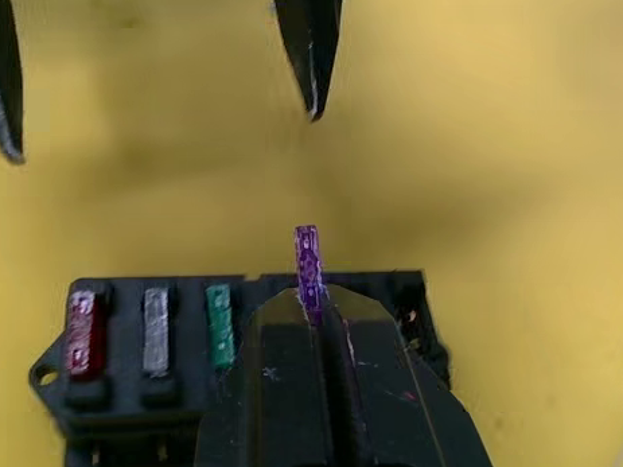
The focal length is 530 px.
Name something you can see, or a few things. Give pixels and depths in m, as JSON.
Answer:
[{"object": "purple fuse", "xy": [304, 265], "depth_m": 0.092}]

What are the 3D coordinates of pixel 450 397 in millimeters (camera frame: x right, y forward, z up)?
(17, 67, -21)

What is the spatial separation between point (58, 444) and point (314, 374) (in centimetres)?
8.2

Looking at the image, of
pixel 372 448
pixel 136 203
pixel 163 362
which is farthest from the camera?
pixel 136 203

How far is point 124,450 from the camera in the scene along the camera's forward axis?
11.6 centimetres

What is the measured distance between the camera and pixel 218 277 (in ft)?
0.44

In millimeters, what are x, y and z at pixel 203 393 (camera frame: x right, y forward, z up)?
(-24, 116, -36)

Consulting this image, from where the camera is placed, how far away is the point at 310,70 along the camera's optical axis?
0.14 m

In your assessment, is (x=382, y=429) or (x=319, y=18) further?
(x=319, y=18)

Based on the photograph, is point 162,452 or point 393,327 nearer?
point 393,327

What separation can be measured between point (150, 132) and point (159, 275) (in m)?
0.06

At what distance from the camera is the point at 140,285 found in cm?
12.9

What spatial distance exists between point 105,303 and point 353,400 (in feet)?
0.26

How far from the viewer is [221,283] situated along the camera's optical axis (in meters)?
0.13

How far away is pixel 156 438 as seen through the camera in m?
0.12

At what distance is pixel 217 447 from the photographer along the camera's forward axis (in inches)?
2.32

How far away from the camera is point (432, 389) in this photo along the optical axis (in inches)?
2.66
